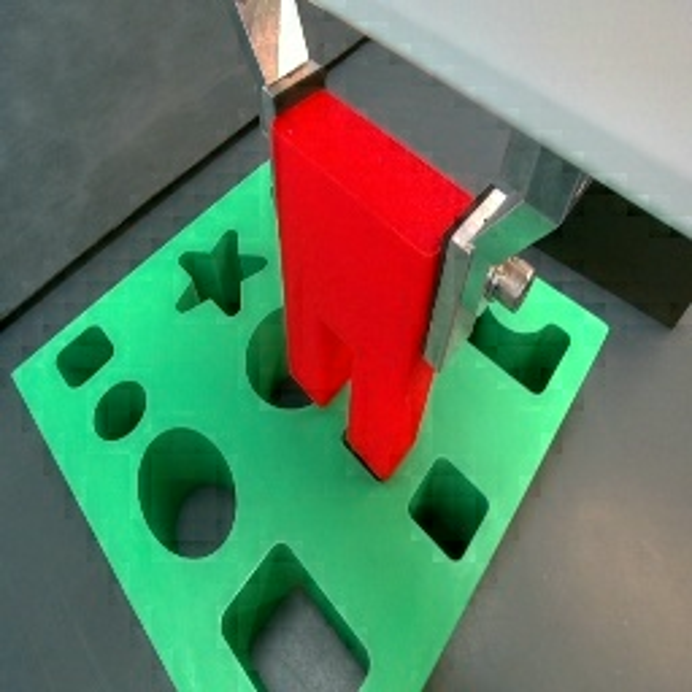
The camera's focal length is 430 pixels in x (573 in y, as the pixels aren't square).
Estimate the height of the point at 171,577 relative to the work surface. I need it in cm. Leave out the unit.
4.9
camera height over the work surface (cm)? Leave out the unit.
22.6
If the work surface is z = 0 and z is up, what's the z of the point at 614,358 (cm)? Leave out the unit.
0.0
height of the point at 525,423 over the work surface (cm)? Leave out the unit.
4.8
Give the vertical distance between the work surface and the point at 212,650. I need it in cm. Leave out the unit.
4.8
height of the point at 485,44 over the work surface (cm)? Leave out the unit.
19.4
